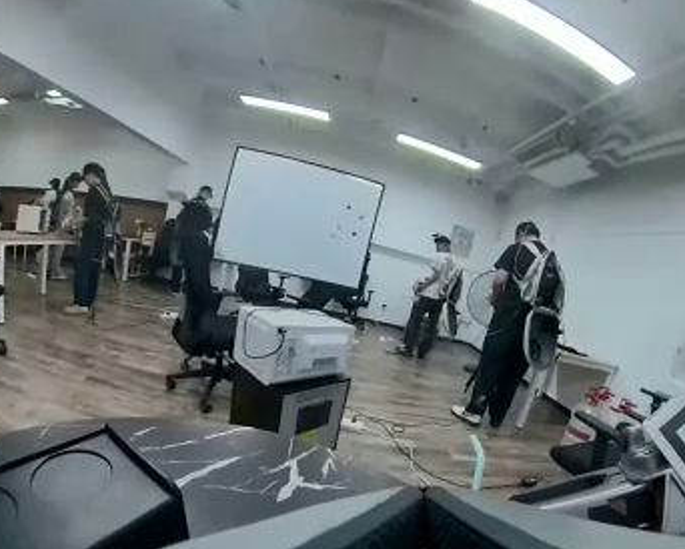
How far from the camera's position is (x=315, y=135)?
17.167 ft

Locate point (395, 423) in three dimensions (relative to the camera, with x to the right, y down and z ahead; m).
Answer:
(0.346, 1.051, 1.937)

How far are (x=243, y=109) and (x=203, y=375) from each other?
15.957ft

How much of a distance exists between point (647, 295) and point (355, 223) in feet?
9.124

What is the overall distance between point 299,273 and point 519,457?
2207mm

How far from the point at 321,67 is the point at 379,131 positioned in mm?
1471

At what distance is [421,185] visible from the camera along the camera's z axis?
5.222 metres

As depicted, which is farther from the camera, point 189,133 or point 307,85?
point 189,133

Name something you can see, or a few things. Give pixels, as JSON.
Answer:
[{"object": "flat black box", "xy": [19, 531]}]

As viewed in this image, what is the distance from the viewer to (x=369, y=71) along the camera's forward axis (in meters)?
3.726

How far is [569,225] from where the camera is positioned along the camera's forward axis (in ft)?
11.083

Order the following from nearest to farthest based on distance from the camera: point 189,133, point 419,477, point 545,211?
point 419,477 < point 545,211 < point 189,133

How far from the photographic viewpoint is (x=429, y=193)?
5.216 m

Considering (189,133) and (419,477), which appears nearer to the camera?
(419,477)

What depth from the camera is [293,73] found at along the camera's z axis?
4135 millimetres

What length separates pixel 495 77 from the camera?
2937 millimetres

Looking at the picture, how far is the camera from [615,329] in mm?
2178

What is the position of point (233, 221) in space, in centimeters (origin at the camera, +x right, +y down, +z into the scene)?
(-85.7, -42.6, 244.4)
